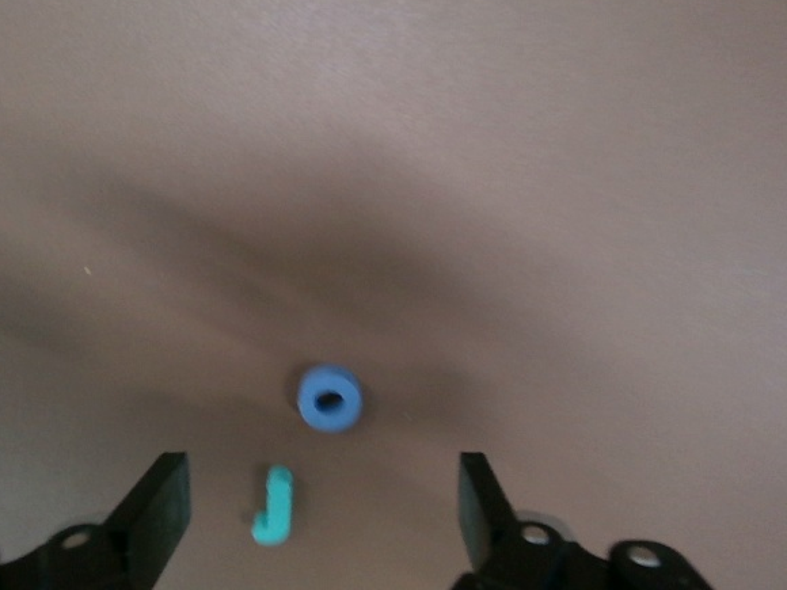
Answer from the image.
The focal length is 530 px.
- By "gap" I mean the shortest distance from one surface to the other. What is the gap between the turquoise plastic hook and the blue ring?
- approx. 26 mm
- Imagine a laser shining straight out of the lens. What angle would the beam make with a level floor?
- approx. 70°
